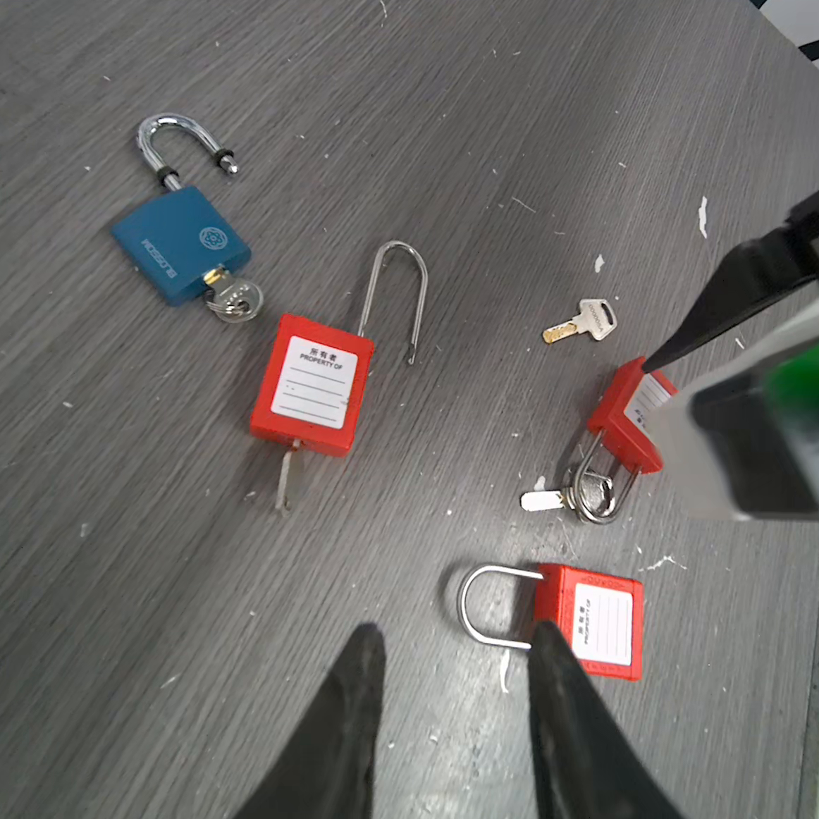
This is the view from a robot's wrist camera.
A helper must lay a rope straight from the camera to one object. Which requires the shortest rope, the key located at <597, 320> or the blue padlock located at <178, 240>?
the blue padlock
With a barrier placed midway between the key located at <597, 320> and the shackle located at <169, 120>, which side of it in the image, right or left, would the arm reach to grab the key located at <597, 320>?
right
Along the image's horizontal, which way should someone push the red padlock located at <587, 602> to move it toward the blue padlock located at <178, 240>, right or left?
left
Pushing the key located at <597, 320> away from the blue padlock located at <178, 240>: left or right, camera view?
right
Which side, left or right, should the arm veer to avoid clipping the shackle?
right
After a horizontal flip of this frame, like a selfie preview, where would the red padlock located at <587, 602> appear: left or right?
left
